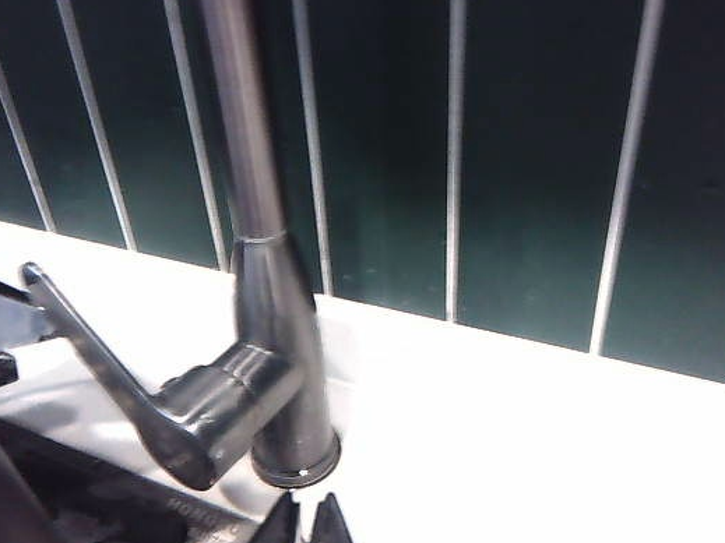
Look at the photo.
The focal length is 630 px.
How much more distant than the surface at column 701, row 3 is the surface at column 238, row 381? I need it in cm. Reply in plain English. Around 5.5 centimeters deeper.
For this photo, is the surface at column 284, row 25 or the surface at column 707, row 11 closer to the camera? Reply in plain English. the surface at column 707, row 11
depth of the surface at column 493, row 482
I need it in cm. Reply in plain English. 33.4 centimeters, roughly.
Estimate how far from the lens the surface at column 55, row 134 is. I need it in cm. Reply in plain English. 40.1 centimeters from the camera.
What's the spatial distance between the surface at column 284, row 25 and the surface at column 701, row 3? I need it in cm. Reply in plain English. About 17.6 centimeters.
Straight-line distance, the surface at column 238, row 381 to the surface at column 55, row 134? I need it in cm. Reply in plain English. About 22.6 centimeters.
